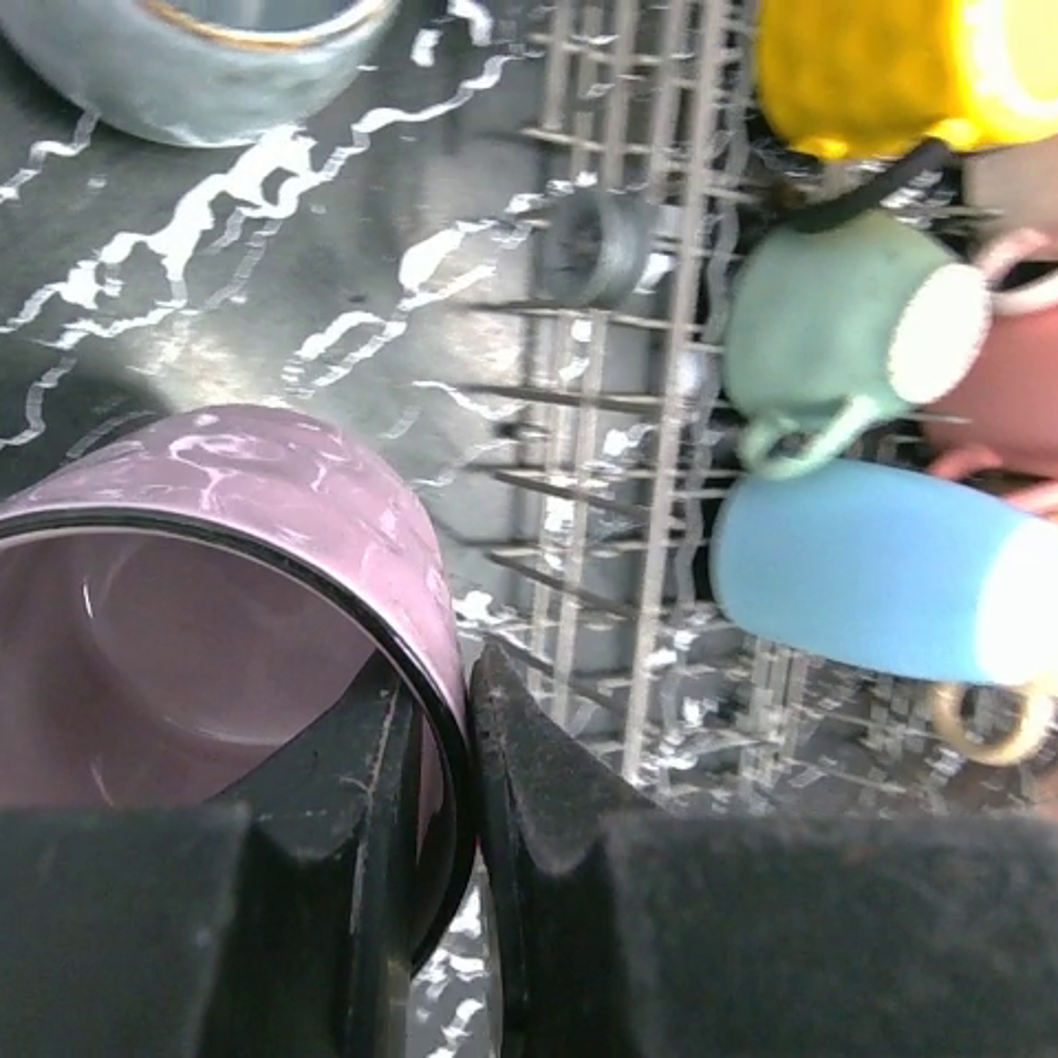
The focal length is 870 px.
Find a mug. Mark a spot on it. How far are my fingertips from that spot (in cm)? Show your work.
Where the fingertips would meet: at (447, 645), depth ≈ 14.9 cm
Mug: at (858, 320), depth ≈ 30.2 cm
Ahead = object depth - fingertip depth = 30.2 - 14.9 = 15.3 cm
Right of the fingertips ≈ 14.3 cm
Down from the fingertips ≈ -9.4 cm
Total distance = √(ahead² + right² + down²) = √(15.3² + 14.3² + (-9.4)²) = 23.0 cm
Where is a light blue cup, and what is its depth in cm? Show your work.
Position in the image: (898, 571)
Edge pixels: (871, 669), (916, 474)
Apparent size = √((916 - 871)² + (669 - 474)²) = 200 px
Actual size ≈ 7.4 cm
Depth = focal length × actual size / apparent size = 870 × 7.4 / 200 = 32.2 cm
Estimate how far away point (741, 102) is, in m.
0.328
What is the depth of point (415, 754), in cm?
9.0
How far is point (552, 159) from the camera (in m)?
0.303
